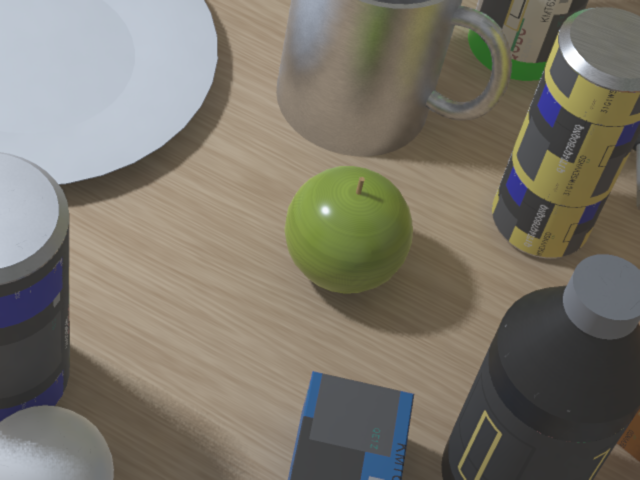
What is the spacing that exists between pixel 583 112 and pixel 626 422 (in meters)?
0.152

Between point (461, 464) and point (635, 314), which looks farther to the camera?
point (461, 464)

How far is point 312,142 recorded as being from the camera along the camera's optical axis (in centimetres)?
73.5

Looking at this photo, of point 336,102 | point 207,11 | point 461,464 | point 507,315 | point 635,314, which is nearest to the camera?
point 635,314

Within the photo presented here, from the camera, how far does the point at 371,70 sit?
68.2 centimetres

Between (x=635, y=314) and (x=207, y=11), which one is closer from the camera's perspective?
(x=635, y=314)

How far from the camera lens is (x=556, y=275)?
0.705 metres

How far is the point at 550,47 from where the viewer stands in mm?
768

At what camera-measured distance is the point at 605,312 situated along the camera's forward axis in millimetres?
503

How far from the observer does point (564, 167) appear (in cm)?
65.1

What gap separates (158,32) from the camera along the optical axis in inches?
29.76

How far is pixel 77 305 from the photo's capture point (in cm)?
65.2

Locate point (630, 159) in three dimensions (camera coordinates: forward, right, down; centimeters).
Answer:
(76.2, 17.3, -4.5)

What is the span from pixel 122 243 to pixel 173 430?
4.23 inches

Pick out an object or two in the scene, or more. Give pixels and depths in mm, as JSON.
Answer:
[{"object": "bottle", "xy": [554, 381], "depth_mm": 525}]

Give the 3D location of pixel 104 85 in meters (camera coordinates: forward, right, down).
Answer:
(0.734, -0.115, -0.083)

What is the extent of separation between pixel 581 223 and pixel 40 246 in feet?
0.949

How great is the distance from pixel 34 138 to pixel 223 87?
0.110 metres
